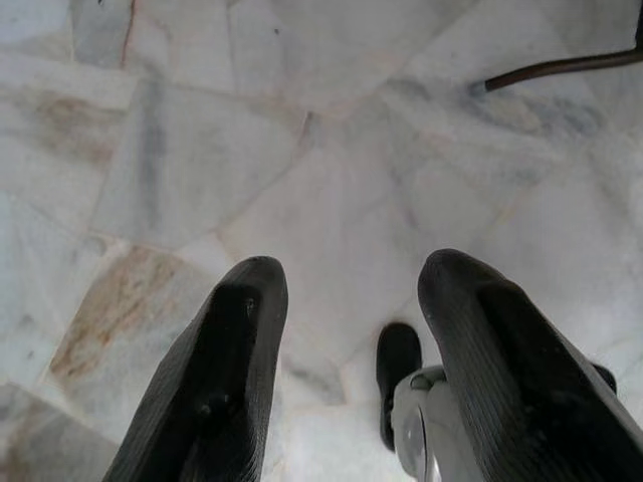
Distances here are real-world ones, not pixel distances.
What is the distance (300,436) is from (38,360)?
488 millimetres

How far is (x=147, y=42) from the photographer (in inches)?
32.81

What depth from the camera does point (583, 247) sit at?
0.683 metres

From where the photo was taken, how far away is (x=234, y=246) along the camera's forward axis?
725 millimetres

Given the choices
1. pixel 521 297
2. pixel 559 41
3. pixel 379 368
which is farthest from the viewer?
pixel 559 41

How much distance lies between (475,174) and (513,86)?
0.630 ft

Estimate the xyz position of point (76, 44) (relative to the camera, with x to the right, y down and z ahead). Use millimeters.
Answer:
(-521, -413, 849)

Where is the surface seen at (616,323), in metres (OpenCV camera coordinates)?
(0.474, 0.134, 0.663)

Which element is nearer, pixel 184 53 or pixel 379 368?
pixel 379 368

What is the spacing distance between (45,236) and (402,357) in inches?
27.11

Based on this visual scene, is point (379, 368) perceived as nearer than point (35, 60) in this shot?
Yes

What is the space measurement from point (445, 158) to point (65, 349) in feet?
2.484

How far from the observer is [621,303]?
66.7 cm

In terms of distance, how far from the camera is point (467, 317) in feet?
0.245

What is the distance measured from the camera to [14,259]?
763 mm

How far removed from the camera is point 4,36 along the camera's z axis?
2.831 ft

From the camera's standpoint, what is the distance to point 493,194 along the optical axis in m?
0.704

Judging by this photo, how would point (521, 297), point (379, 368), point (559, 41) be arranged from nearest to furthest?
1. point (521, 297)
2. point (379, 368)
3. point (559, 41)

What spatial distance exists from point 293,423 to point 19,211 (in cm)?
65.7

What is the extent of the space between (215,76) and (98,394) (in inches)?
24.52

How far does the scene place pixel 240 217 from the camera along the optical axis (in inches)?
28.86

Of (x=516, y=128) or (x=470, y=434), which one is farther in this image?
(x=516, y=128)

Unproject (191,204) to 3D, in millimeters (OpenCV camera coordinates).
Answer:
(-246, -68, 747)
